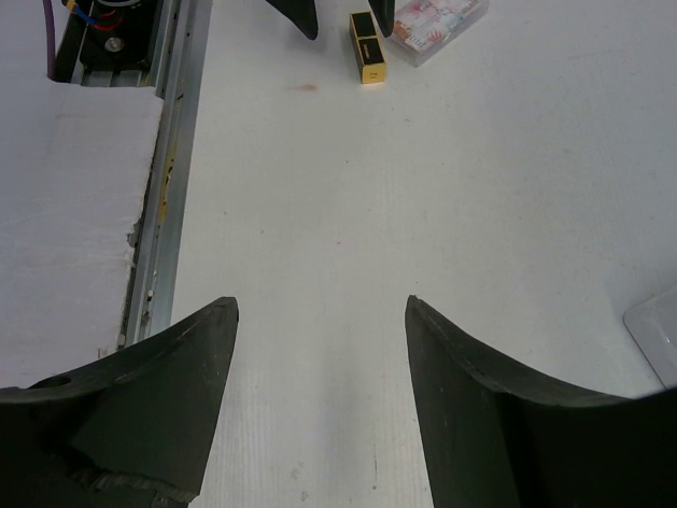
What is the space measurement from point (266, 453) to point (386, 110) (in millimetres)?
319

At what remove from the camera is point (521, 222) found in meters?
0.364

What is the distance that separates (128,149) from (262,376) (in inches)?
9.75

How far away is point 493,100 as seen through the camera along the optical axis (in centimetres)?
41.6

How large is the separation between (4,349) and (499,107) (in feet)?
1.566

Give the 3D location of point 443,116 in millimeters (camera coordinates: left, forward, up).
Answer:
(-102, 408, 132)

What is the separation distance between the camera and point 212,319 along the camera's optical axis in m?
0.122

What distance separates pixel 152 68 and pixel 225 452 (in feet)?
1.235

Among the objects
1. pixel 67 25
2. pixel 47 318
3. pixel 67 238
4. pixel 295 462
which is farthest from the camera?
pixel 67 25

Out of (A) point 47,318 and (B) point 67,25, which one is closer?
(A) point 47,318

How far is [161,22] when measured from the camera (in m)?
0.455

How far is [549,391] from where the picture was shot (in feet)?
0.233

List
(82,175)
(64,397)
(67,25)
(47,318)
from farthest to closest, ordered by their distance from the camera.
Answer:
1. (67,25)
2. (82,175)
3. (47,318)
4. (64,397)

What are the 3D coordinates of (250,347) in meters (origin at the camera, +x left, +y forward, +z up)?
(0.068, 0.322, -0.072)

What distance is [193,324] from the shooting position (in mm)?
115

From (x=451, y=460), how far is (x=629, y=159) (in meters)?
0.407

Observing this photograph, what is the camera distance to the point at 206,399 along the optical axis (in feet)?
0.385

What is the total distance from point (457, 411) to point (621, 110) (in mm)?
446

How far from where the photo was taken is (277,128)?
1.322ft

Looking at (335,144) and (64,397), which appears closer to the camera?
(64,397)

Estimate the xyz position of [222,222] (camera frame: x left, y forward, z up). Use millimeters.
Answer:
(100, 364, 27)

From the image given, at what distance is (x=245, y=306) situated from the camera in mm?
335

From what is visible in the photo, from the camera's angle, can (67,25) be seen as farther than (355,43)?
Yes
